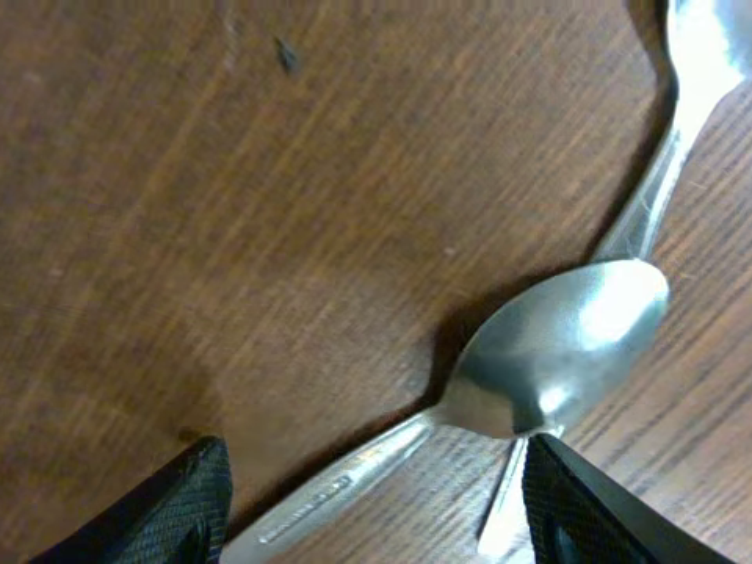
Determine the left-right offset of the shiny metal spoon at (729, 36) from the fingertips.
[A] right 5.6 cm
[B] left 5.6 cm
-> A
how far is the shiny metal spoon at (729, 36) in front of gripper along the direction its pointing
Answer in centimetres.
-> 1.9 cm
Which way in the onboard image, up or down, gets the tool pointing at the shiny metal spoon at (729, 36)?
[A] down
[B] up
-> B
